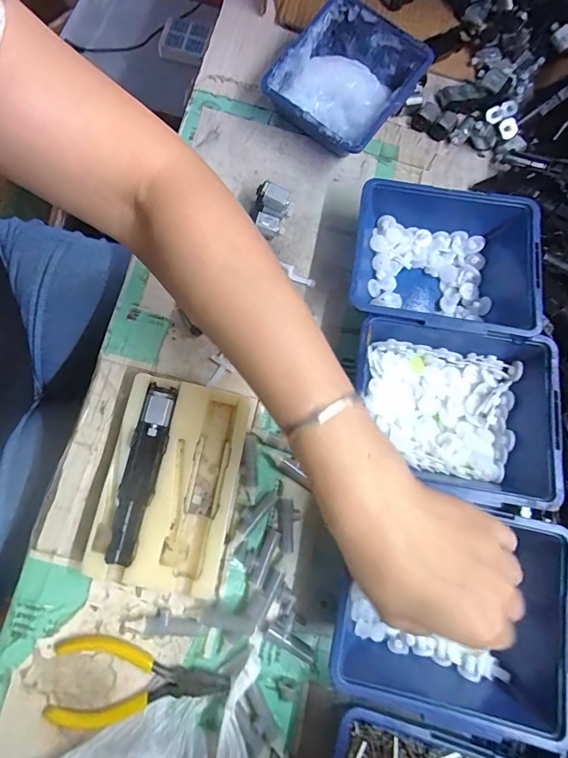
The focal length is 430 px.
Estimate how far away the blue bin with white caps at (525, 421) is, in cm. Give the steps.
Edge pixels: (356, 386), (559, 386)
Physical span parallel to the image plane ≈ 15.2 cm
Span in pixels = 559 - 356 = 203 px
Depth = focal length * physical span / span in pixels = 430 * 15.2 / 203 = 32.2 cm
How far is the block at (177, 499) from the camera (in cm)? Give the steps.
Edge pixels: (194, 383), (149, 590)
Physical span parallel to the image plane ≈ 15.1 cm
Span in pixels = sqrt((194 - 149)^2 + (590 - 383)^2) = 212 px
Depth = focal length * physical span / span in pixels = 430 * 15.1 / 212 = 30.6 cm
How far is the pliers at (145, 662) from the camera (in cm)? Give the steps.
Edge pixels: (54, 652), (230, 681)
Physical span parallel to the image plane ≈ 11.6 cm
Span in pixels = sqrt((230 - 54)^2 + (681 - 652)^2) = 178 px
Depth = focal length * physical span / span in pixels = 430 * 11.6 / 178 = 28.0 cm
